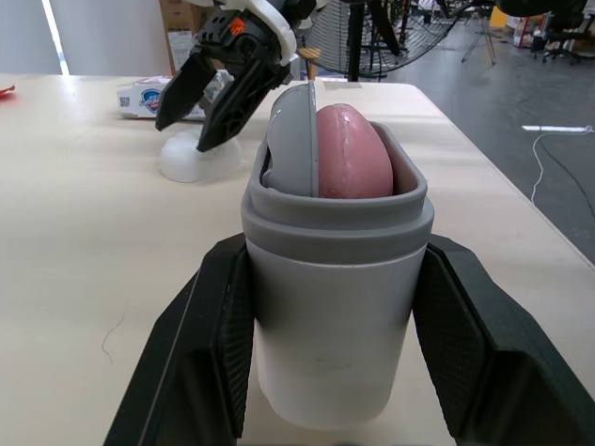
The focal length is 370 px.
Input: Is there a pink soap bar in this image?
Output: yep
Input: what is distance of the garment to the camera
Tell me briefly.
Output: I can't find the garment in this picture.
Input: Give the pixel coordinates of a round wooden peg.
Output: I don't see the round wooden peg anywhere in the frame.
